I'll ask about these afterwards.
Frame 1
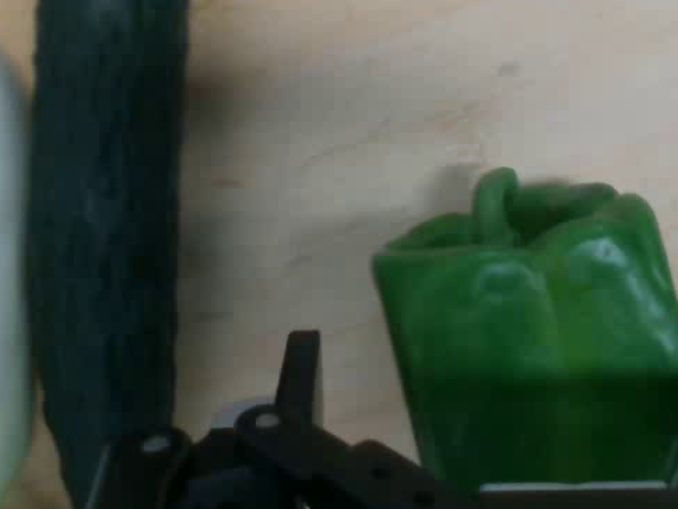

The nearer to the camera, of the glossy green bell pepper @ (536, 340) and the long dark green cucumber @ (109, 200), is the glossy green bell pepper.
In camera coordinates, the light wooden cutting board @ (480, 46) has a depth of 22.3 cm.
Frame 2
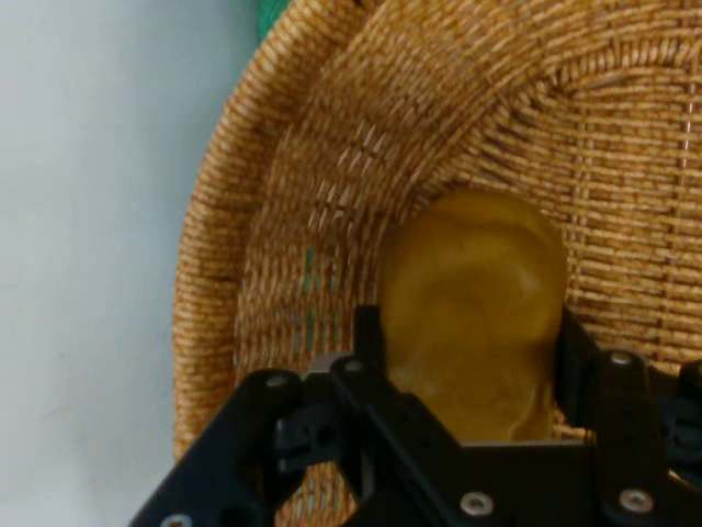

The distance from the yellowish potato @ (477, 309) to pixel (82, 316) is 20.2 cm.
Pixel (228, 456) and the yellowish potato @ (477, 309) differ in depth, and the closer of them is pixel (228, 456).
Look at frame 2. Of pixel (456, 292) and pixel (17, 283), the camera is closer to pixel (456, 292).
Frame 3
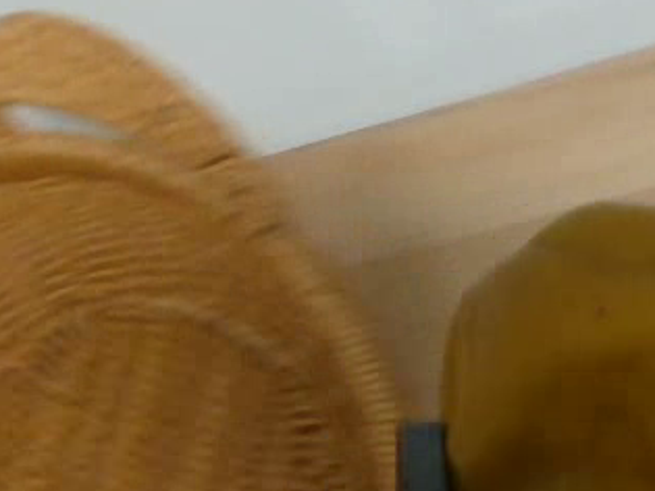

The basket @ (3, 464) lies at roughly 45.7 cm from the camera.
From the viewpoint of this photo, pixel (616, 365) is 16.2 cm away.
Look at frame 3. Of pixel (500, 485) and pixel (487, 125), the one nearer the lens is pixel (500, 485).
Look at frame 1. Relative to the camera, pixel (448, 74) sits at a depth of 22.5 cm.
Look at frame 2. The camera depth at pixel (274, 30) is 16.3 cm.
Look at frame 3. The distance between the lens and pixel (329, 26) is 44.8 cm.
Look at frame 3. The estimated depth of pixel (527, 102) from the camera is 41.2 cm.
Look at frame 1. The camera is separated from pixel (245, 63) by 23.3 cm.
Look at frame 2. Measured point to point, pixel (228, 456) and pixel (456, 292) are 7.8 cm apart.
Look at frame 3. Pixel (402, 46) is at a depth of 43.6 cm.
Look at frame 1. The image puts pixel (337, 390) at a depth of 23.6 cm.
